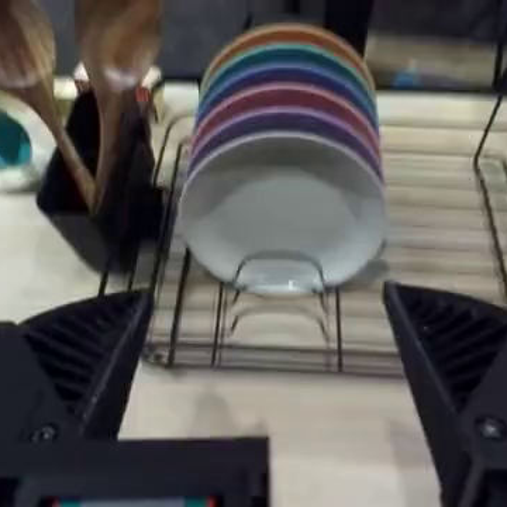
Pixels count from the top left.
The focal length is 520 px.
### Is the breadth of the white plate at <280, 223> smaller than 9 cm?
no

